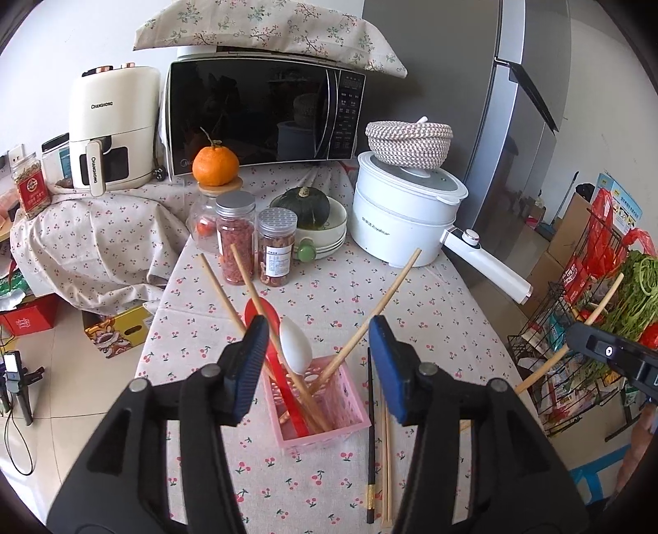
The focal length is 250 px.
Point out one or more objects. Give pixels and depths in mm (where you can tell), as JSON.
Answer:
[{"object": "worktop", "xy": [288, 485]}, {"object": "white spoon", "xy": [295, 344], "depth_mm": 191}, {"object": "pink basket", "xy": [329, 415]}, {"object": "red spoon", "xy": [272, 314]}]

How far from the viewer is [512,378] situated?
0.977 feet

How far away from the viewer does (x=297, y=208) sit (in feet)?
1.455

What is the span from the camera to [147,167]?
1.527ft

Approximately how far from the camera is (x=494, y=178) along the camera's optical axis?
478 mm

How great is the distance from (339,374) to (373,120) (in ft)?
2.613

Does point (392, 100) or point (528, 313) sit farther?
point (528, 313)

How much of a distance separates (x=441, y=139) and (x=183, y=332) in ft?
1.750

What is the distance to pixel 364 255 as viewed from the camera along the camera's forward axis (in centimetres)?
52.0

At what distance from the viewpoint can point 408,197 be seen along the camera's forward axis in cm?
39.7

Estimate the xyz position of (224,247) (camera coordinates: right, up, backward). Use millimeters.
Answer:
(-138, 15, -359)

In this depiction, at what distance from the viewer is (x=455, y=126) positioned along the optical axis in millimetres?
511

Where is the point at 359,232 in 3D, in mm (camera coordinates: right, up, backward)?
(83, 52, -507)

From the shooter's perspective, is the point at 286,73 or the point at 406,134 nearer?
the point at 406,134

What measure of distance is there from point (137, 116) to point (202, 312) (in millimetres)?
440

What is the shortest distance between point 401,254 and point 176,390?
17.92 inches

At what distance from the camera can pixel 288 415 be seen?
0.686 feet

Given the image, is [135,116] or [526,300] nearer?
[526,300]
